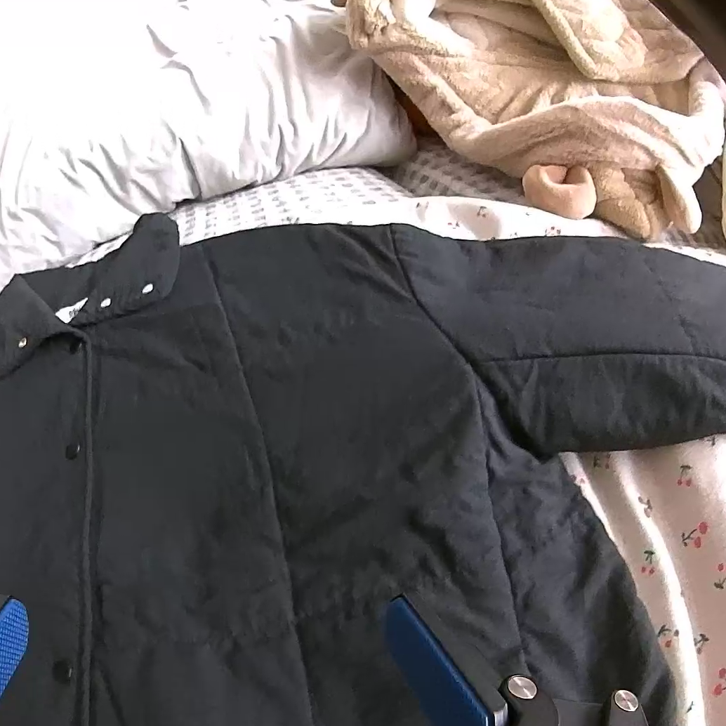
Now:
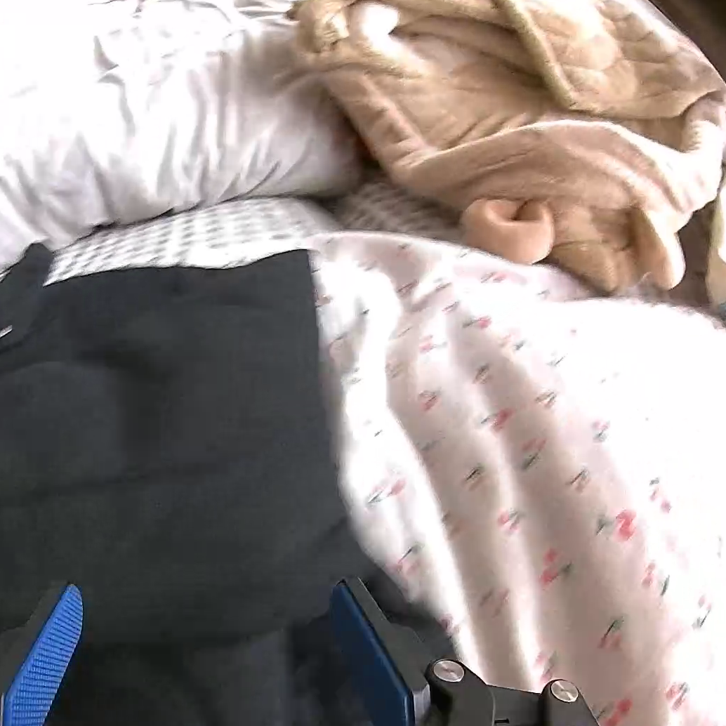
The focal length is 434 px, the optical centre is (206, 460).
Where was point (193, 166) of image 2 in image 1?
[270, 141]
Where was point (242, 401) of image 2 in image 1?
[411, 326]
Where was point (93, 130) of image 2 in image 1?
[172, 112]
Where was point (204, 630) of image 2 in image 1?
[429, 487]
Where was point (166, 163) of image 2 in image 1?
[246, 140]
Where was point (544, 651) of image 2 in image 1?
[642, 495]
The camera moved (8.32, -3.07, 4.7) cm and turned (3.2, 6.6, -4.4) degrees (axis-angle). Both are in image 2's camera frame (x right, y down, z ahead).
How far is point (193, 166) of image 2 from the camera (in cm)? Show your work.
Match in image 1: (270, 141)
Lens distortion: too large to triangulate
Depth ≈ 47.9 cm
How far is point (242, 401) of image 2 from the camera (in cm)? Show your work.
Match in image 1: (411, 326)
Lens distortion: too large to triangulate
Depth ≈ 19.6 cm
